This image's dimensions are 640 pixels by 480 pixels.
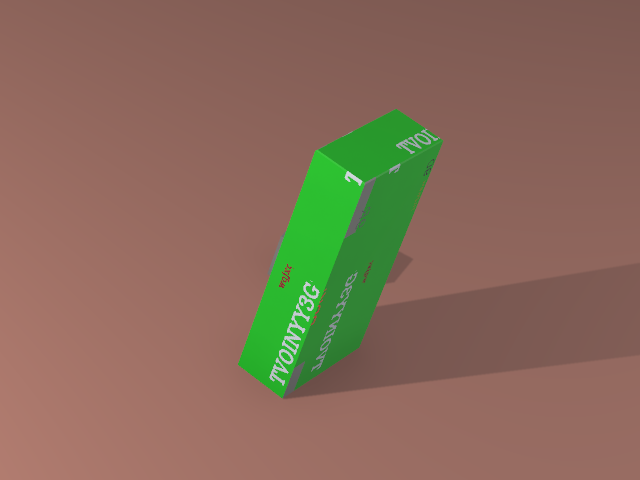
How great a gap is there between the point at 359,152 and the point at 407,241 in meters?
0.271

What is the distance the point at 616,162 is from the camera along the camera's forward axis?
1.667 meters

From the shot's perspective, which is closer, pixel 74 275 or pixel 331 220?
pixel 331 220

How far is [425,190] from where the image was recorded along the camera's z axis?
154.7 cm

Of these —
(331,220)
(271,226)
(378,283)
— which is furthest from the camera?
(271,226)

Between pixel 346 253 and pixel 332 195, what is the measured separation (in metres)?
0.044

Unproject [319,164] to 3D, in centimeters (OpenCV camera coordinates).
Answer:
(0.0, -4.6, 121.3)

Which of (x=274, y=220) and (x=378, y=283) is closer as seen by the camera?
(x=378, y=283)

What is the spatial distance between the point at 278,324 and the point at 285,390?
4.7 cm

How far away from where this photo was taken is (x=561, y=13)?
185.2cm

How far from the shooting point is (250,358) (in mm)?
1305

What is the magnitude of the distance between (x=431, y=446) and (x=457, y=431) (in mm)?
28

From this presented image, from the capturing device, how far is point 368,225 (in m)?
1.243

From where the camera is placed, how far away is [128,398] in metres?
1.257

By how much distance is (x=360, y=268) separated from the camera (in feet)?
4.189

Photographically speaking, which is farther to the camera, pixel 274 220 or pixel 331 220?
pixel 274 220

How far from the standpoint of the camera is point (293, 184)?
1500 millimetres

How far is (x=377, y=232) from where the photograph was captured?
4.146ft

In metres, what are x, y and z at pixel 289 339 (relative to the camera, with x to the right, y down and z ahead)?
(-0.020, 0.064, 1.278)

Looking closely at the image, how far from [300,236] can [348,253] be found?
0.032 metres

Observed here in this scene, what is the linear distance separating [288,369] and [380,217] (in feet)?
0.393

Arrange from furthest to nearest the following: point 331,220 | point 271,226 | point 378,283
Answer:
point 271,226, point 378,283, point 331,220

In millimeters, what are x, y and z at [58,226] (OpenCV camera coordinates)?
(-181, -9, 1374)
